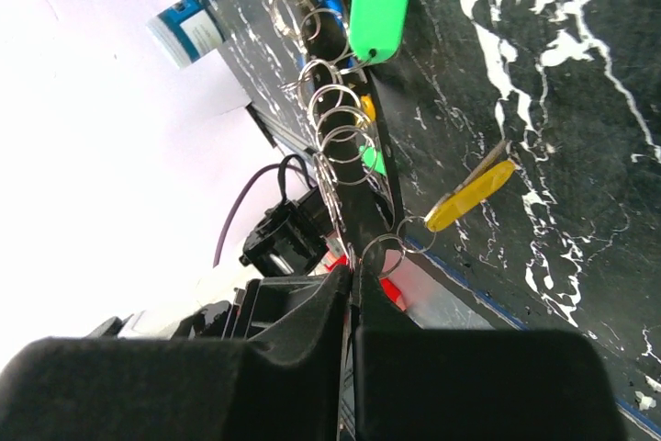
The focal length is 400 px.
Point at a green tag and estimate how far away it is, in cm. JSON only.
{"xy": [367, 46], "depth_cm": 17.1}
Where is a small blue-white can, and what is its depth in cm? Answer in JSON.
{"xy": [184, 28], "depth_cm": 48.3}
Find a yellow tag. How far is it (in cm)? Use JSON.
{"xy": [464, 199], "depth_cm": 17.6}
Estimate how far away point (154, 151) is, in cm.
65.4
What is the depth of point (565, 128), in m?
0.15
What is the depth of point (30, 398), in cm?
3.1
